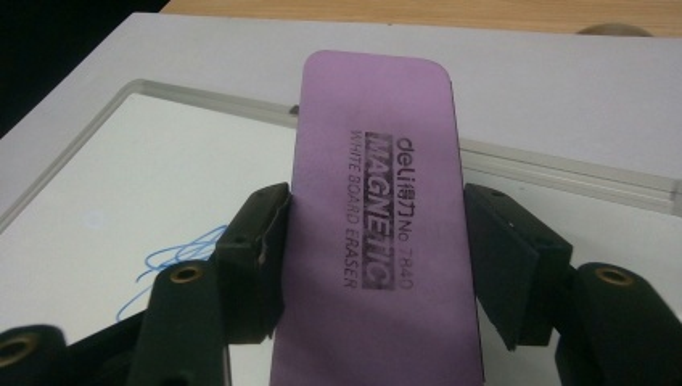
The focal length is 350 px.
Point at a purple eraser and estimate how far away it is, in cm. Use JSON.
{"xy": [377, 327], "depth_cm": 8.2}
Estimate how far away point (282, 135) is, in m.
0.24
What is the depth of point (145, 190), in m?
0.26
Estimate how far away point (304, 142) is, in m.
0.10
